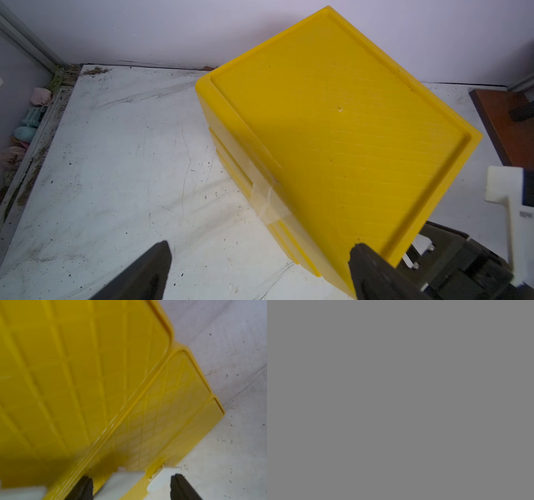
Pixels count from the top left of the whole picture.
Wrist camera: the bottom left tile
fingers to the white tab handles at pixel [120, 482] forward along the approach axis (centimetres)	0.7
